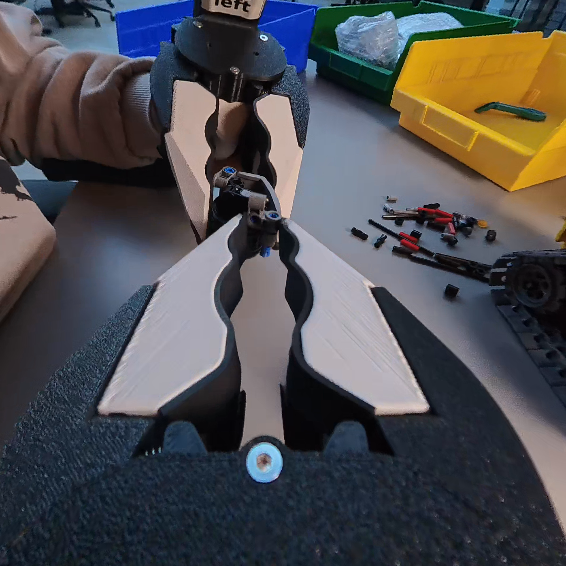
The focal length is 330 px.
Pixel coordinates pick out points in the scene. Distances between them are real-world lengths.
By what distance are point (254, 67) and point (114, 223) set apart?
0.185 metres

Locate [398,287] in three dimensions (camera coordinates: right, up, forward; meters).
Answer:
(0.089, -0.001, 0.262)

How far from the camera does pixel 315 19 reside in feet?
1.749

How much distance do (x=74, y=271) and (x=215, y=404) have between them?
233 mm

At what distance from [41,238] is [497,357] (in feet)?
1.095

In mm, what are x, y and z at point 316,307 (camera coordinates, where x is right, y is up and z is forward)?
(9, -6, 89)

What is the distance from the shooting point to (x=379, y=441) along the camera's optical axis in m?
0.066

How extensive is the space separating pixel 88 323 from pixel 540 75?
716mm

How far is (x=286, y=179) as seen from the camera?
17.6 centimetres

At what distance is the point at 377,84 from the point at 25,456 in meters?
0.580

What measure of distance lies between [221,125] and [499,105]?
19.40 inches

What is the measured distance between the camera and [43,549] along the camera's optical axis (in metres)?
0.045

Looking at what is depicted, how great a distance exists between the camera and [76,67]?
26.7cm

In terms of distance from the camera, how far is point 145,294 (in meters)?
0.090

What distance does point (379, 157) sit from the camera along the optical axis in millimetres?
398

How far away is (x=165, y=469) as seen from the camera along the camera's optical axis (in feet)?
0.174

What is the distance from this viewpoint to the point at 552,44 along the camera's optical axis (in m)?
0.487

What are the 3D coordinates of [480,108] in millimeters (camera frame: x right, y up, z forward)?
(309, 277, 501)
